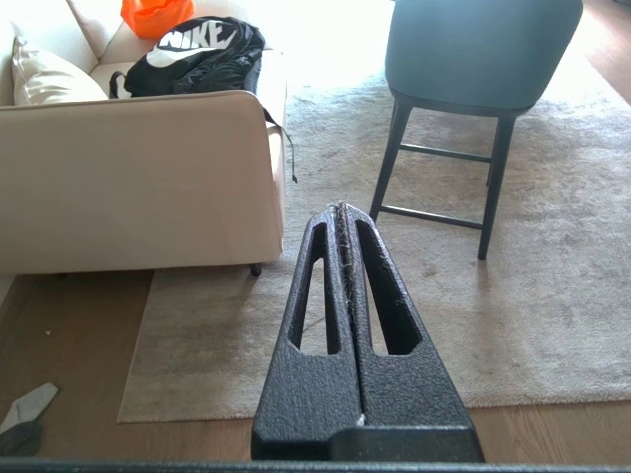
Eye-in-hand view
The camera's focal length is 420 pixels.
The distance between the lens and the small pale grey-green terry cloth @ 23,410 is 1079 mm.
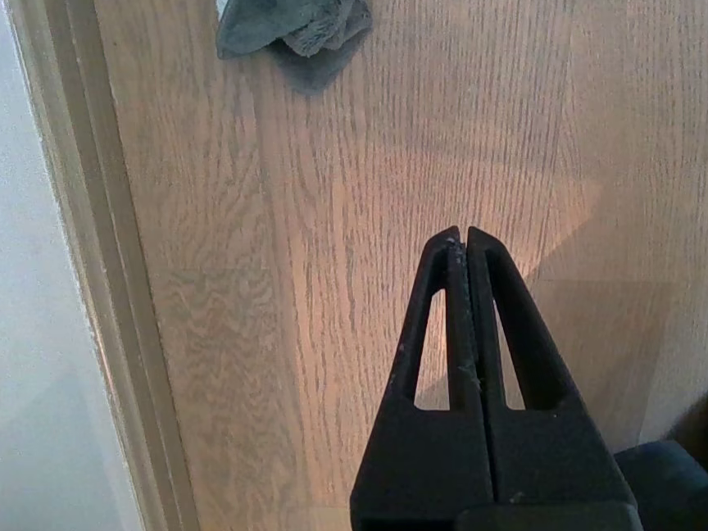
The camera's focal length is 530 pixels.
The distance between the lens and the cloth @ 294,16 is 364 mm.
